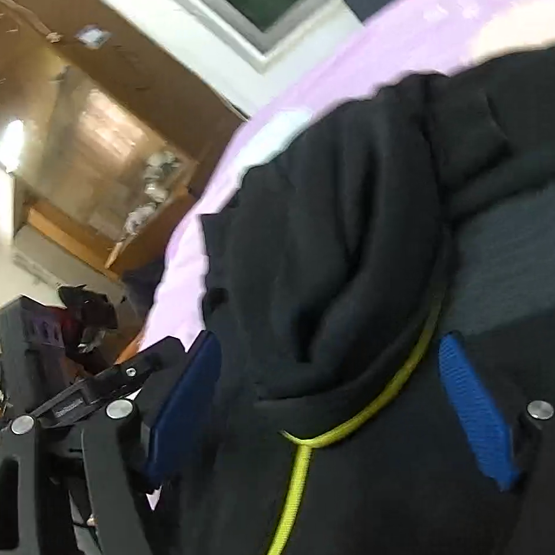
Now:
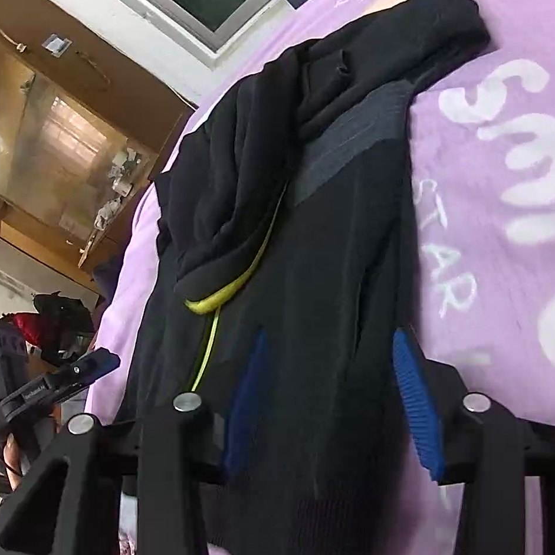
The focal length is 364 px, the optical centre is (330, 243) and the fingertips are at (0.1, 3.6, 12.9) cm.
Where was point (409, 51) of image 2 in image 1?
out of view
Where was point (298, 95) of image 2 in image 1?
[430, 147]
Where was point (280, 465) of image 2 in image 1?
out of view
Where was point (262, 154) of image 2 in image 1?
[403, 240]
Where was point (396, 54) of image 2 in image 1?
out of view
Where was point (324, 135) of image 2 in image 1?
[490, 223]
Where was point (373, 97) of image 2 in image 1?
out of view
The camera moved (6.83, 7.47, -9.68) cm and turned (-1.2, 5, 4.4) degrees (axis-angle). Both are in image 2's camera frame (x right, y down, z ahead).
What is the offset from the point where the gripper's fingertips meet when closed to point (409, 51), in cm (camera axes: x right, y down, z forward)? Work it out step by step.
In image 1: out of view, so can't triangulate
Estimated depth ≈ 24.9 cm
Right of the camera ≈ 6.1 cm
Down from the camera ≈ -14.9 cm
Offset = (right, down, depth) - fingertips = (6.1, -14.9, 24.9) - (0.1, 3.6, 12.9) = (6.0, -18.5, 12.0) cm
Would the fingertips close on that exact spot? no
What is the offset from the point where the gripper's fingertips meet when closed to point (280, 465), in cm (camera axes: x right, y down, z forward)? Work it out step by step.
In image 1: out of view, so can't triangulate
Estimated depth ≈ 15.4 cm
Right of the camera ≈ -2.5 cm
Down from the camera ≈ 11.0 cm
Offset = (right, down, depth) - fingertips = (-2.5, 11.0, 15.4) - (0.1, 3.6, 12.9) = (-2.6, 7.4, 2.5) cm
Would the fingertips close on that exact spot? no
